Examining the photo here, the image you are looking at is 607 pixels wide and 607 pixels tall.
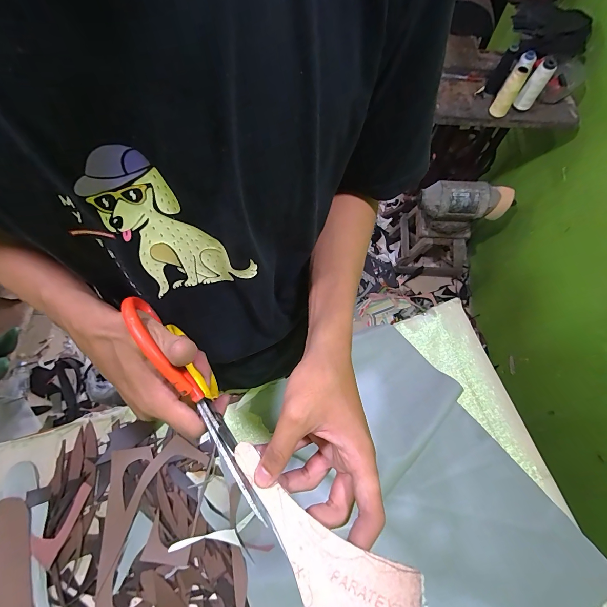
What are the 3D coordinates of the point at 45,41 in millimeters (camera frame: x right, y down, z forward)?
(-117, -119, 139)

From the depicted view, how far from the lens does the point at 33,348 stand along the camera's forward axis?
4.341 feet

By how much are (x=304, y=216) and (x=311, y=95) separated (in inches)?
3.76

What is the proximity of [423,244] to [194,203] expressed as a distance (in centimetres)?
113.1

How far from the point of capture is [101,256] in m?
0.245

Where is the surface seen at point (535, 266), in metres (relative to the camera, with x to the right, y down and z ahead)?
(0.793, -0.127, 1.047)

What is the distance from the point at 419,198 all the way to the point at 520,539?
946mm

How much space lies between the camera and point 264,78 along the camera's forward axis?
0.171m

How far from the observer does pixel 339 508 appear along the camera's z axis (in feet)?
0.756

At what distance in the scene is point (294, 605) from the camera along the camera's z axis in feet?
1.513

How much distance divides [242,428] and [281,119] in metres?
0.527

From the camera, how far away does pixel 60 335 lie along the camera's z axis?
1364 millimetres

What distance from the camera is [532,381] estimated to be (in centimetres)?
90.9

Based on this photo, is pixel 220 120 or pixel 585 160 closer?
pixel 220 120

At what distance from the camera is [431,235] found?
1145 millimetres

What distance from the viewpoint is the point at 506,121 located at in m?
0.847

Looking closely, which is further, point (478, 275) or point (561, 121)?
point (478, 275)

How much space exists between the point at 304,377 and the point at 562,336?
37.76 inches

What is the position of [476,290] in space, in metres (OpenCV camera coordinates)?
(0.734, -0.056, 1.304)

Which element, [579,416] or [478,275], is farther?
[478,275]

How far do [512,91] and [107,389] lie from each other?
61.36 inches

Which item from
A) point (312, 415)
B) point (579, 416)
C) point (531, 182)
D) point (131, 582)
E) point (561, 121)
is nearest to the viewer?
point (312, 415)

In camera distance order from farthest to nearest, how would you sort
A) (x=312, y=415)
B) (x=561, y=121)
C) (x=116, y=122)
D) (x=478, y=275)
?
1. (x=478, y=275)
2. (x=561, y=121)
3. (x=312, y=415)
4. (x=116, y=122)
